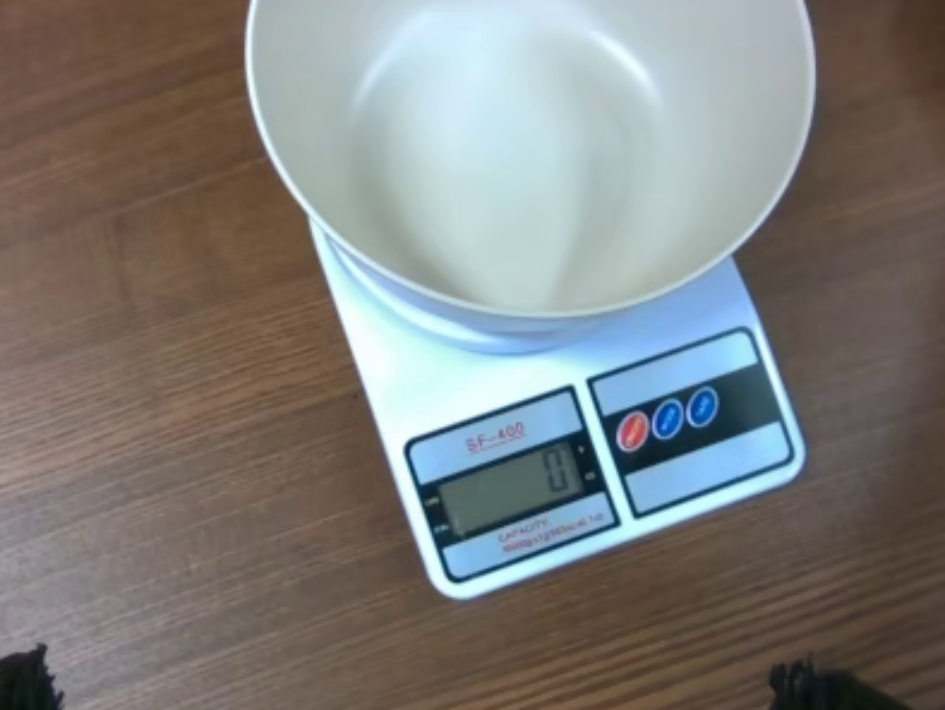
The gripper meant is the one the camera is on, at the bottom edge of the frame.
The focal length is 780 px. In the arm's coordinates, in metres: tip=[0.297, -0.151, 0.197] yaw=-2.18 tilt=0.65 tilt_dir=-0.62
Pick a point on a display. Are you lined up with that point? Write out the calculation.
Display: at (526, 483)
Where the gripper would land if lowered straight down: (429, 621)
Offset right in the picture ≈ 0.035 m
Offset up in the picture ≈ 0.051 m
Picture right, in the arm's axes = (cos(yaw), sin(yaw)) = (cos(-2.18), sin(-2.18)) = (-0.572, -0.820)
Picture up, in the arm's axes = (-sin(yaw), cos(yaw)) = (0.820, -0.572)
Move = offset right × picture right + offset up × picture up = 0.035 × (-0.572, -0.820) + 0.051 × (0.820, -0.572) = (0.022, -0.058) m
Goal = tip + move = (0.297, -0.151) + (0.022, -0.058) = (0.319, -0.209) m
Distance to move = √(0.022² + (-0.058)²) = 0.062 m
Lined up (within 0.02 m)? 0.062 ≥ 0.02, so no
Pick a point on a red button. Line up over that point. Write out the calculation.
Red button: at (634, 428)
Where the gripper would land if lowered straight down: (429, 621)
Offset right in the picture ≈ 0.076 m
Offset up in the picture ≈ 0.071 m
Picture right, in the arm's axes = (cos(yaw), sin(yaw)) = (cos(-2.18), sin(-2.18)) = (-0.572, -0.820)
Picture up, in the arm's axes = (-sin(yaw), cos(yaw)) = (0.820, -0.572)
Move = offset right × picture right + offset up × picture up = 0.076 × (-0.572, -0.820) + 0.071 × (0.820, -0.572) = (0.015, -0.103) m
Goal = tip + move = (0.297, -0.151) + (0.015, -0.103) = (0.312, -0.254) m
Distance to move = √(0.015² + (-0.103)²) = 0.104 m
Lined up to begin with (within 0.02 m)? 0.104 ≥ 0.02, so no
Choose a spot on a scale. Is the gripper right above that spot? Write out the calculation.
Scale: at (574, 444)
Where the gripper would land if lowered straight down: (429, 621)
Offset right in the picture ≈ 0.053 m
Offset up in the picture ≈ 0.065 m
Picture right, in the arm's axes = (cos(yaw), sin(yaw)) = (cos(-2.18), sin(-2.18)) = (-0.572, -0.820)
Picture up, in the arm's axes = (-sin(yaw), cos(yaw)) = (0.820, -0.572)
Move = offset right × picture right + offset up × picture up = 0.053 × (-0.572, -0.820) + 0.065 × (0.820, -0.572) = (0.023, -0.081) m
Goal = tip + move = (0.297, -0.151) + (0.023, -0.081) = (0.320, -0.232) m
Distance to move = √(0.023² + (-0.081)²) = 0.084 m
Lined up (within 0.02 m)? 0.084 ≥ 0.02, so no
